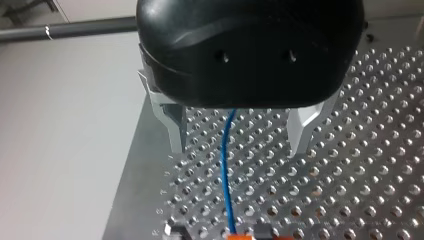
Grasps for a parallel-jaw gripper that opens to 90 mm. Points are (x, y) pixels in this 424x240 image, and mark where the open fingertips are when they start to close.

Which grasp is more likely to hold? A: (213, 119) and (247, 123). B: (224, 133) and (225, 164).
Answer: A

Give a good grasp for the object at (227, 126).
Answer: [[211, 147], [239, 148]]

